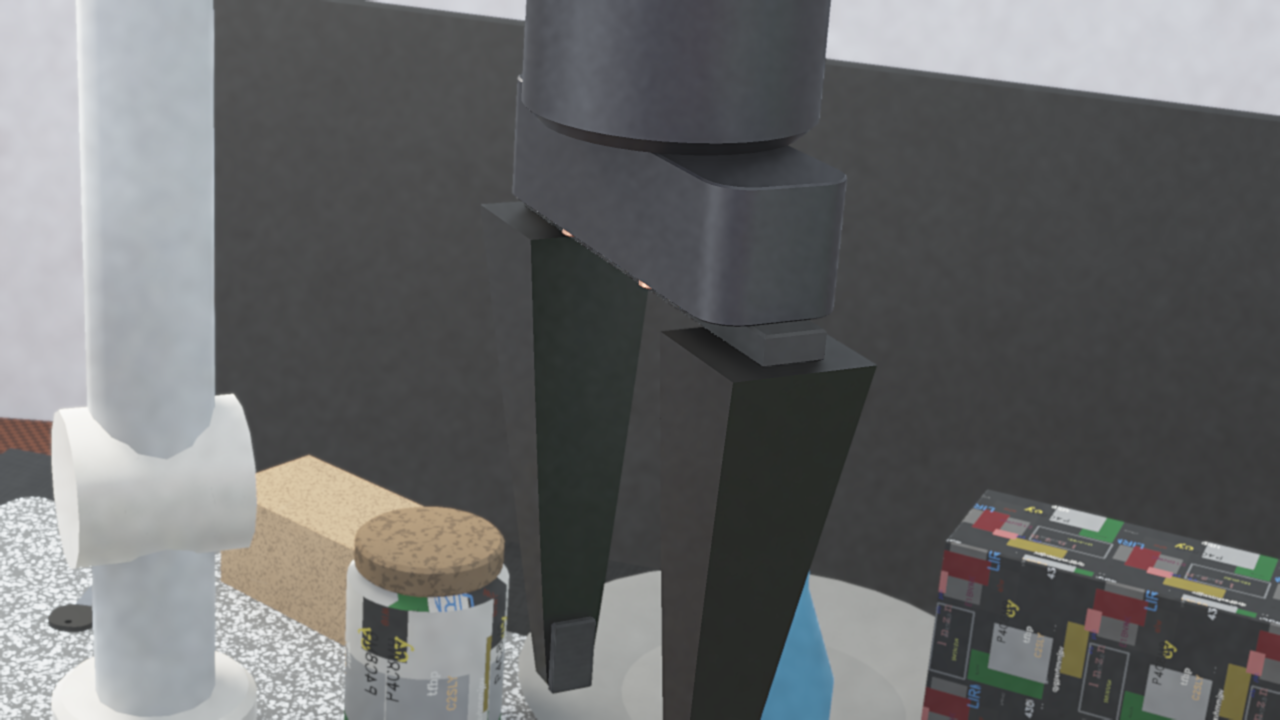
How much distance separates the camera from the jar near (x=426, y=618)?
91.4 cm.
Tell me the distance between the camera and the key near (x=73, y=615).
106.7 cm.
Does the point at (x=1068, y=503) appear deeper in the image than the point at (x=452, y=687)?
Yep.
